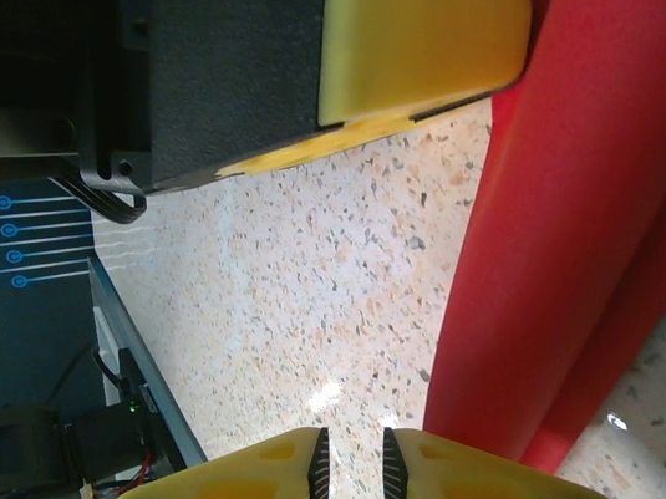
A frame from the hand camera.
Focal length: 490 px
distance from camera to the spot at pixel (57,415) in cm? Just the number.
41.9
What's the distance to the spot at pixel (77,446) from the camera position in cm? Just the number.
41.6
The spot at pixel (25,132) closer than 5 cm to the lens?
No
Is the spot at pixel (137,305) farther from the camera than the spot at pixel (214,126), or is it the other way around?
spot at pixel (137,305)
Looking at this photo, would you say the spot at pixel (347,261) is nearer to the camera than the spot at pixel (340,67)?
No
Any idea how far the spot at pixel (214,126) is from the spot at pixel (340,67) in cm? Just the number.
2.4
